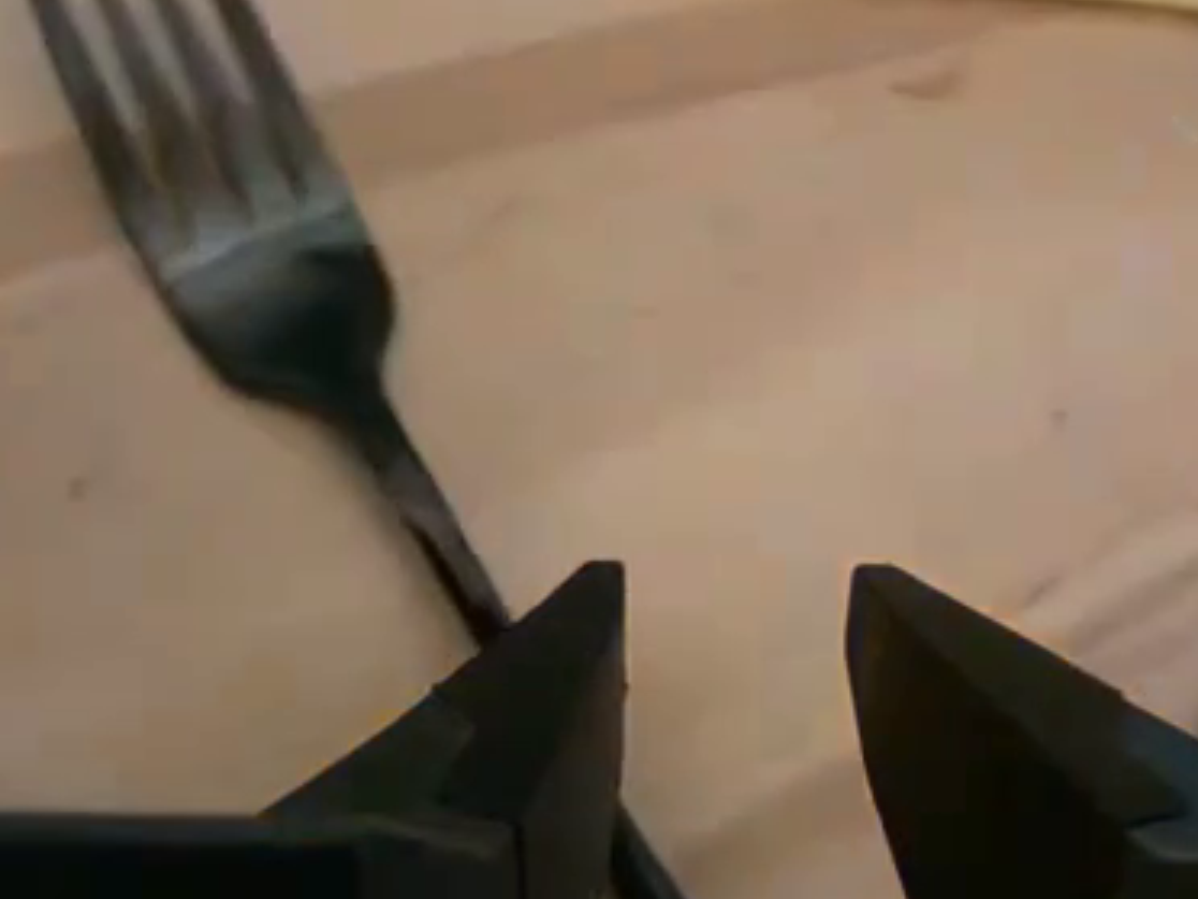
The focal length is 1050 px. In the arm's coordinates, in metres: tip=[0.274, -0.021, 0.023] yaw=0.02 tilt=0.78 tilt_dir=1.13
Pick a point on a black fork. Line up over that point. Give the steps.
Black fork: at (256, 256)
Where the gripper would land: (587, 642)
Gap right in the image ≈ -0.048 m
Gap up in the image ≈ 0.046 m
Image right, in the arm's axes = (cos(yaw), sin(yaw)) = (cos(0.02), sin(0.02)) = (1.000, 0.020)
Image up, in the arm's axes = (-sin(yaw), cos(yaw)) = (-0.020, 1.000)
Move = gap right * image right + gap up * image up = -0.048 * (1.000, 0.020) + 0.046 * (-0.020, 1.000) = (-0.049, 0.045) m
New position = tip + move = (0.274, -0.021) + (-0.049, 0.045) = (0.225, 0.024) m
Length of the move = sqrt((-0.049)^2 + 0.045^2) = 0.067 m
Lined up to begin with (within 0.02 m)? 0.067 >= 0.02, so no
